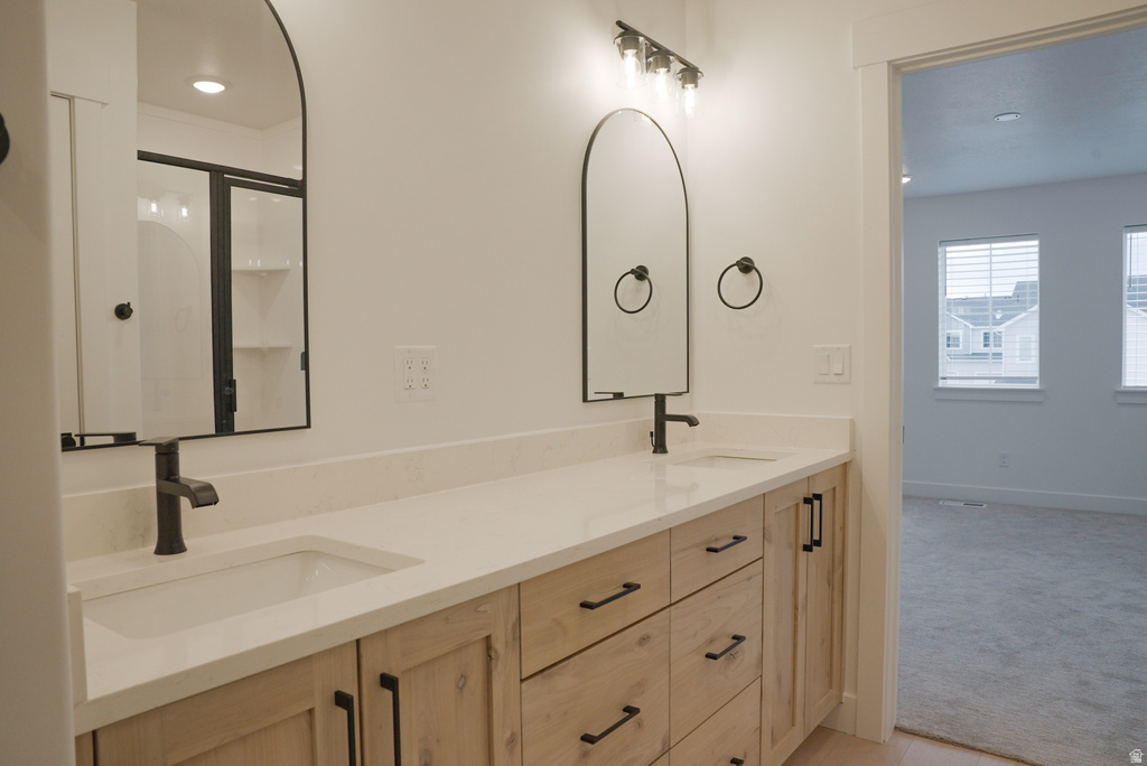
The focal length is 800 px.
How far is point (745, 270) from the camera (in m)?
2.62
